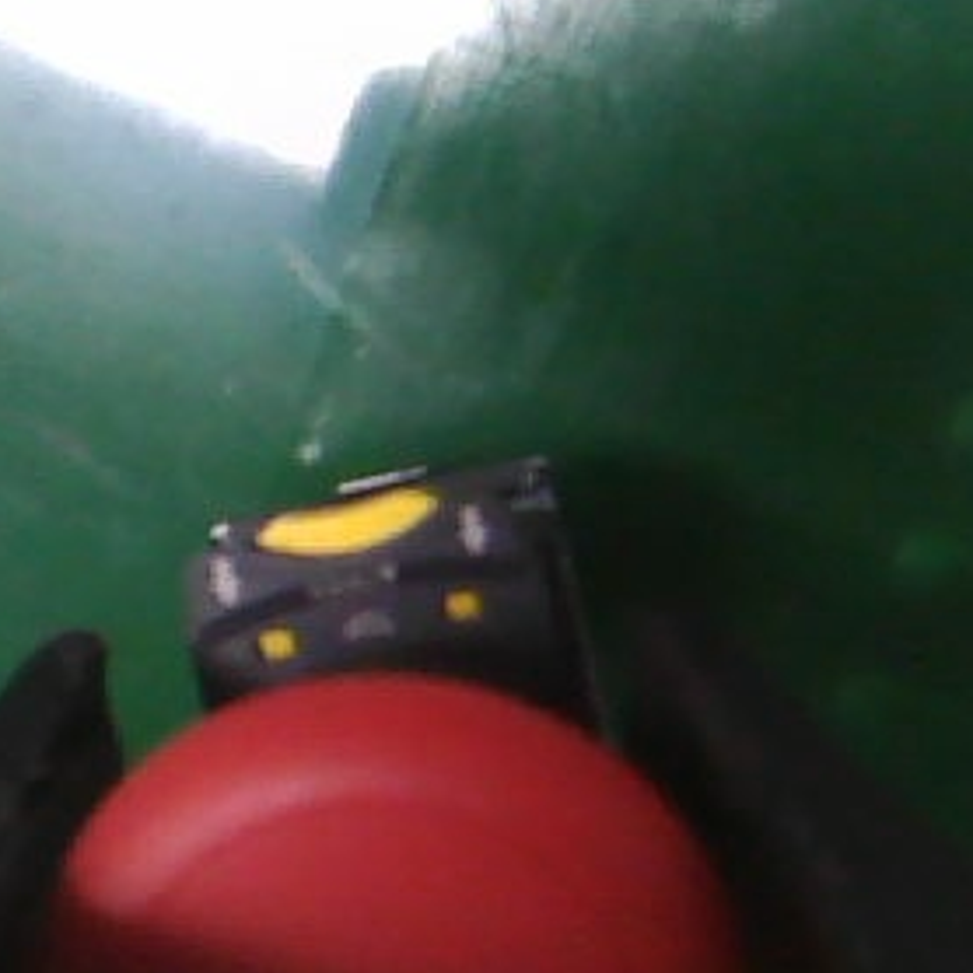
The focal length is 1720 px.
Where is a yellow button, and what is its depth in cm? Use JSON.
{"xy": [365, 523], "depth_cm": 11.1}
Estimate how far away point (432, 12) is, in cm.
16.8
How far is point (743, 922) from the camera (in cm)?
8.8
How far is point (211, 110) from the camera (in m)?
0.17
